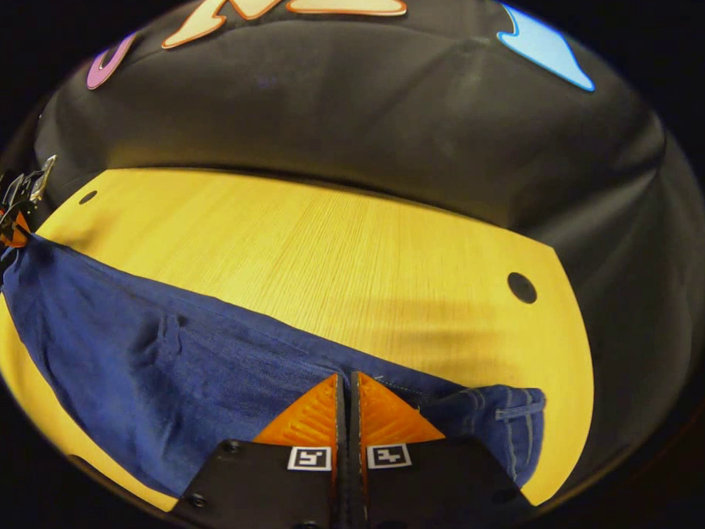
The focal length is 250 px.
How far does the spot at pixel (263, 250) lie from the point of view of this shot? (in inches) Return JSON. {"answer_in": 9.8}
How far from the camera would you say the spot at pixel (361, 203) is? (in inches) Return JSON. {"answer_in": 13.8}
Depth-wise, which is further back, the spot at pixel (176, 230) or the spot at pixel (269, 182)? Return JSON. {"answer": "spot at pixel (269, 182)"}
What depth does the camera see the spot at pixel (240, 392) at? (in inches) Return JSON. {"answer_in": 5.7}
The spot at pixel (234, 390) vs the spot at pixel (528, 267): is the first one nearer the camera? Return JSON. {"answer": true}
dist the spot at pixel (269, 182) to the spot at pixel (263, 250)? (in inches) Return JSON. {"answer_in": 6.6}
